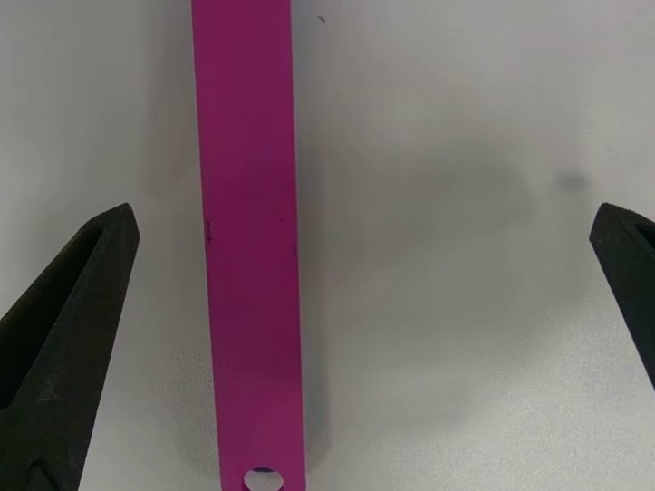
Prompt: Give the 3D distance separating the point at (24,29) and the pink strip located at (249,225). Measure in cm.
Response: ~6.9 centimetres

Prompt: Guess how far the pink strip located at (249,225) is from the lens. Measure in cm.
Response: 11.9 centimetres or so.

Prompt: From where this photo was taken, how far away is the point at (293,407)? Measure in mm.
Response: 127 millimetres.

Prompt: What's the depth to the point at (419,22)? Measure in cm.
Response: Approximately 13.0 centimetres.

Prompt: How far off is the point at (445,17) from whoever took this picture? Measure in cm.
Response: It's 13.0 centimetres away.

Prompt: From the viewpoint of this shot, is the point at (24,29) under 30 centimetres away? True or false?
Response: true

